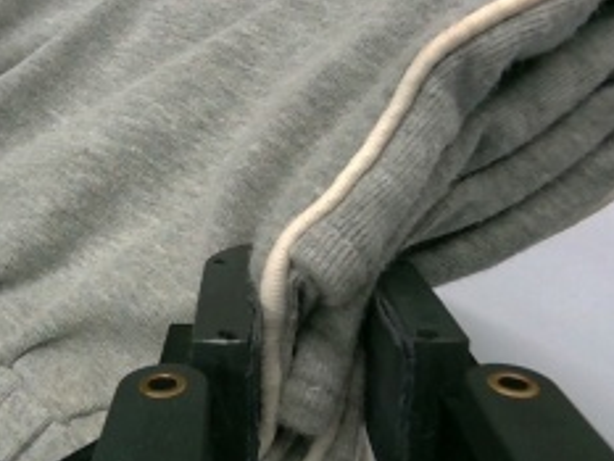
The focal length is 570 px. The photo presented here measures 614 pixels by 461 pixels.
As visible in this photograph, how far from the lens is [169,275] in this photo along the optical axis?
108mm

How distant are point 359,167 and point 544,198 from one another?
0.039 m

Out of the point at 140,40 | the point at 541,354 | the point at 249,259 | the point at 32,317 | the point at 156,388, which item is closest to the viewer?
the point at 156,388

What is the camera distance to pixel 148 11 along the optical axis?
0.156 metres

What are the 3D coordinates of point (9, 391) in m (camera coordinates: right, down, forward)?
(-0.067, 0.036, 0.122)

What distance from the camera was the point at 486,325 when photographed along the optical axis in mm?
230

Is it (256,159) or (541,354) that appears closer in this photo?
(256,159)

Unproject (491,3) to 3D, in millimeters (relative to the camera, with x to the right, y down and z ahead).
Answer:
(26, -32, 85)

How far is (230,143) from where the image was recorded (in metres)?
0.114

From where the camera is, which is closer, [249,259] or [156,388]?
[156,388]

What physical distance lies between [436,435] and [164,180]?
0.250ft

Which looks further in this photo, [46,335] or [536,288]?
[536,288]

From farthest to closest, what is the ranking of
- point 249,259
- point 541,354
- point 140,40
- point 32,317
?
point 541,354 > point 140,40 > point 32,317 > point 249,259

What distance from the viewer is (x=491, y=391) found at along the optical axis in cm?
6.8

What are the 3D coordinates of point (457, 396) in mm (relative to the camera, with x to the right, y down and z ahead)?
(18, 20, 71)

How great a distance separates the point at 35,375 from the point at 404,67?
100 mm

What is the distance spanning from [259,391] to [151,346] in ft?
0.114

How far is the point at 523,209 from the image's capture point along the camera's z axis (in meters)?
0.102

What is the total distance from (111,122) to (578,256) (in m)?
0.198

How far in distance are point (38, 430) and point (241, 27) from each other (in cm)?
9.4

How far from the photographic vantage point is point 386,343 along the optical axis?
8.0 centimetres

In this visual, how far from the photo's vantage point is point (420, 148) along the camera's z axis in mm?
82

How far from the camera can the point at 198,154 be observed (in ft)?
0.393
